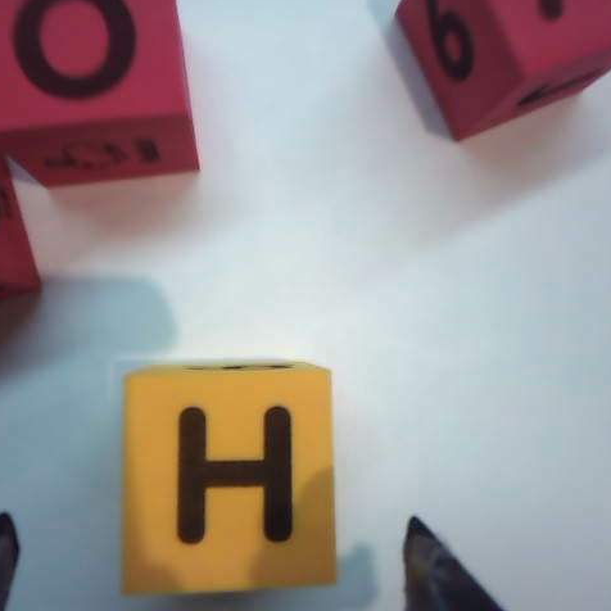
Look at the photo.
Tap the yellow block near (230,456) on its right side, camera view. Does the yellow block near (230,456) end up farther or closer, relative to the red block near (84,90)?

closer

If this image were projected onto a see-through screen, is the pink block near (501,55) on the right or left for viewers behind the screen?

left

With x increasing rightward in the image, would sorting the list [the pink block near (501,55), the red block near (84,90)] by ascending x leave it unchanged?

no

